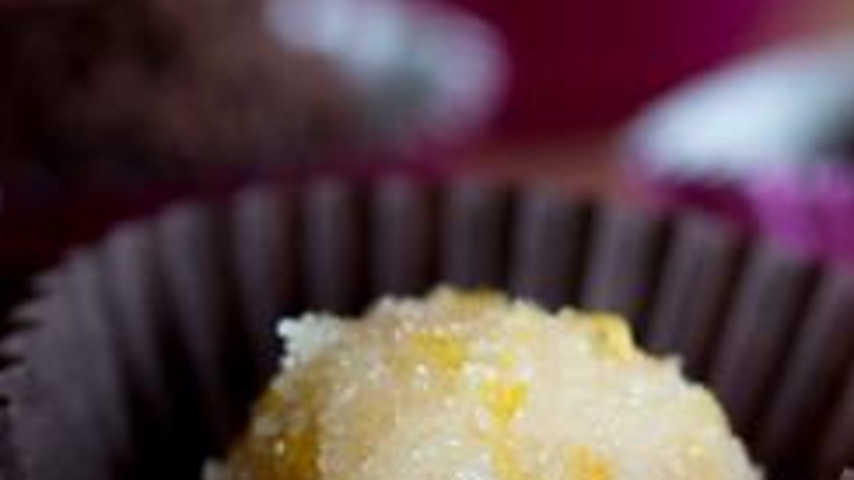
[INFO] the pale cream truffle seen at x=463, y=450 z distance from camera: 32.6 centimetres
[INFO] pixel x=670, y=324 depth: 35.0 centimetres
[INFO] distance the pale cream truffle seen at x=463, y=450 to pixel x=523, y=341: 0.8 centimetres
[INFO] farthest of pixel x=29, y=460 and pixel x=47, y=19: pixel x=47, y=19
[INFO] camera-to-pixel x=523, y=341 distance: 33.2 centimetres
